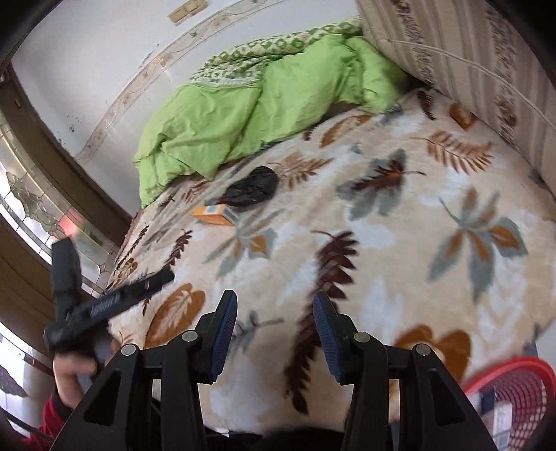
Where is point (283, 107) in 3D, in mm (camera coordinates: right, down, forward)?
(26, -393, 546)

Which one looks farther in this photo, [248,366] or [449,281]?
[248,366]

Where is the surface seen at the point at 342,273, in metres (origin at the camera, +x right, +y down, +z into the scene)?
(0.081, 0.041, 0.245)

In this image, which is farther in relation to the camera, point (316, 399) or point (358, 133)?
point (358, 133)

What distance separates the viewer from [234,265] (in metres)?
0.354

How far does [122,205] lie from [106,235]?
0.762 feet

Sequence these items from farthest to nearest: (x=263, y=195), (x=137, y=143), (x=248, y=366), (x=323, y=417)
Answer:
1. (x=137, y=143)
2. (x=263, y=195)
3. (x=248, y=366)
4. (x=323, y=417)

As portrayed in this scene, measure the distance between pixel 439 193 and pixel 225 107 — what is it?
61.8cm

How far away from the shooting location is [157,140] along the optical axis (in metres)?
0.600

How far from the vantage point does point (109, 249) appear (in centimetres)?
96.5

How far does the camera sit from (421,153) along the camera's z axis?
0.290 metres

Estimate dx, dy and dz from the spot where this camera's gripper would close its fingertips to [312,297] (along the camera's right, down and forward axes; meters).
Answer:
(0.044, 0.033, 0.116)

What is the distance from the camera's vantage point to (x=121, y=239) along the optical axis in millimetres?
1061

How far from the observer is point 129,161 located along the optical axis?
0.965 meters

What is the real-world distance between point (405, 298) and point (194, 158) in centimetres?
65.4

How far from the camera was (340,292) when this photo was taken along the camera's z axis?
0.752 feet

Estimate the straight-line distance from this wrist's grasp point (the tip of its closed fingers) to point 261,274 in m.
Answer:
0.183

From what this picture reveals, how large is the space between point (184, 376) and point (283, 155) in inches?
21.07

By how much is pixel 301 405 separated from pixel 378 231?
0.752 feet

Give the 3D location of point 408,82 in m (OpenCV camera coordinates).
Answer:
(0.407, -0.477, 0.416)

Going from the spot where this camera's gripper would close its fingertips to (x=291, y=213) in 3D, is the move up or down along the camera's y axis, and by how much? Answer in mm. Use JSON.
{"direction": "up", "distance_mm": 82}

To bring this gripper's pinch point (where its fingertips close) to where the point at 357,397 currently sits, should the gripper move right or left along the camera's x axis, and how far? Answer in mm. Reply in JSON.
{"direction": "right", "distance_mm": 24}

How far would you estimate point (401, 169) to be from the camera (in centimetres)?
29.5

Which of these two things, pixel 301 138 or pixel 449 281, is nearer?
pixel 449 281

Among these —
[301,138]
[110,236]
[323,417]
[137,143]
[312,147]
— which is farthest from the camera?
[110,236]

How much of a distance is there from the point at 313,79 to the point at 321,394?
0.680m

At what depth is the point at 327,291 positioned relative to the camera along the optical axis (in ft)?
0.788
